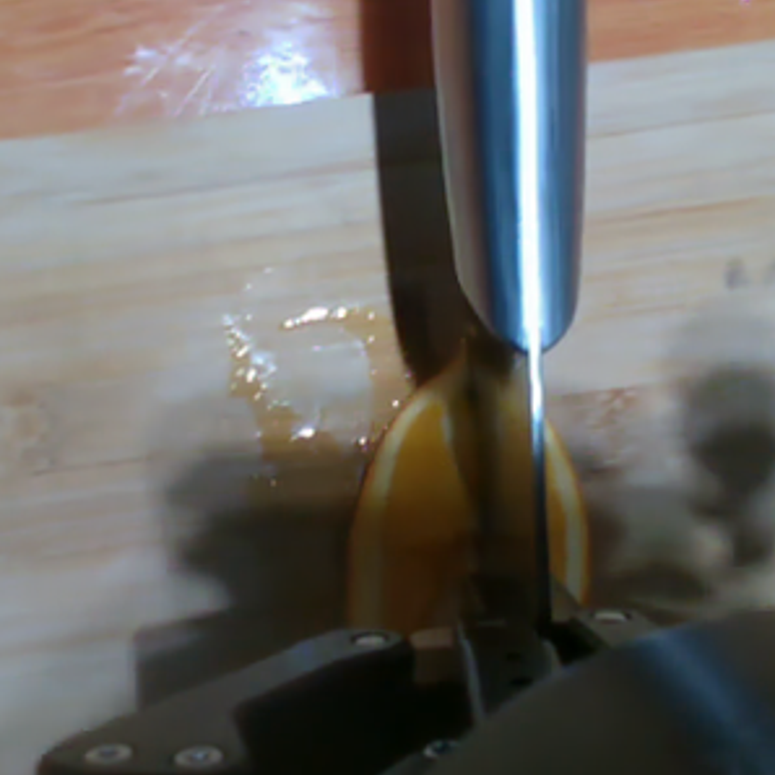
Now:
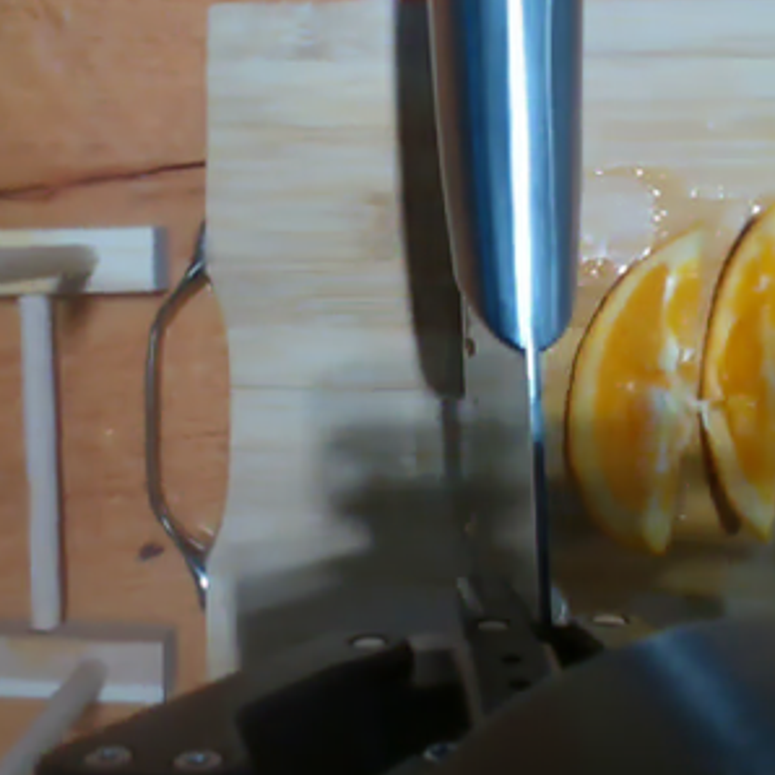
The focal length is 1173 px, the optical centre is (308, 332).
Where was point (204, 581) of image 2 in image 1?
out of view
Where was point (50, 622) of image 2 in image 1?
out of view
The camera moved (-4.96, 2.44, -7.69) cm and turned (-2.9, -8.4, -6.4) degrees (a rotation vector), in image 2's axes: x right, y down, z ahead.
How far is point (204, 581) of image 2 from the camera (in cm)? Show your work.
Same point in image 1: out of view, so can't triangulate
Depth by eye ≈ 36.6 cm
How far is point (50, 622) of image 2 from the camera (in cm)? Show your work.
Same point in image 1: out of view, so can't triangulate
Depth by eye ≈ 36.7 cm
